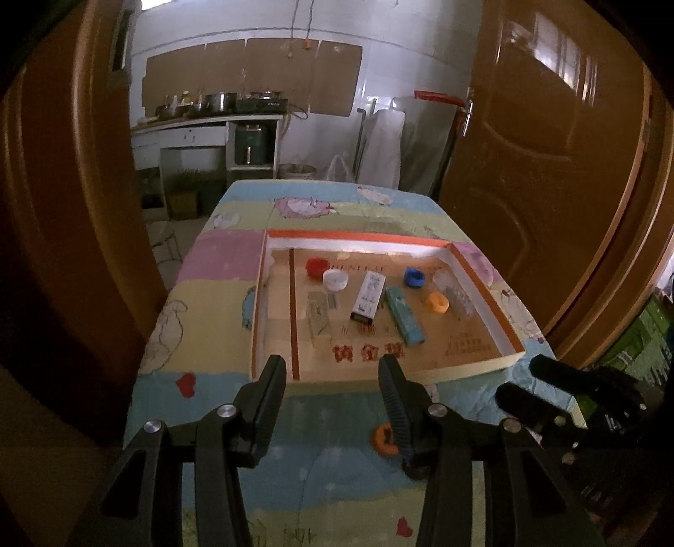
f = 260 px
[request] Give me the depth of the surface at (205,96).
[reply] Approximately 1.177m
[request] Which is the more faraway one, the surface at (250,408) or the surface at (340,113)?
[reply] The surface at (340,113)
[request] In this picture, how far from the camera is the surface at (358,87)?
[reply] Approximately 1.542m
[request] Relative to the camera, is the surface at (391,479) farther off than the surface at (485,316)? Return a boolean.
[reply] False
